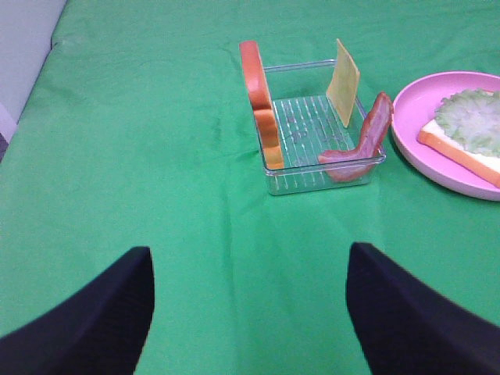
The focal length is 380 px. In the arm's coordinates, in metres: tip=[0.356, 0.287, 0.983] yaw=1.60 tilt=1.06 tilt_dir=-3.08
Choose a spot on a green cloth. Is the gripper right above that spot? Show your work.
Green cloth: pixel (133, 151)
Where the gripper would land: below the picture
Error right in the picture ≈ -0.158 m
Error up in the picture ≈ 0.287 m
Picture right, in the arm's axes = (cos(yaw), sin(yaw)) = (cos(1.60), sin(1.60)) = (-0.029, 1.000)
Picture up, in the arm's axes = (-sin(yaw), cos(yaw)) = (-1.000, -0.029)
Move = error right × picture right + error up × picture up = -0.158 × (-0.029, 1.000) + 0.287 × (-1.000, -0.029) = (-0.282, -0.166) m
New position = tip + move = (0.356, 0.287) + (-0.282, -0.166) = (0.074, 0.121) m
Distance to move = √((-0.282)² + (-0.166)²) = 0.327 m
Lined up (within 0.02 m)? 0.327 ≥ 0.02, so no
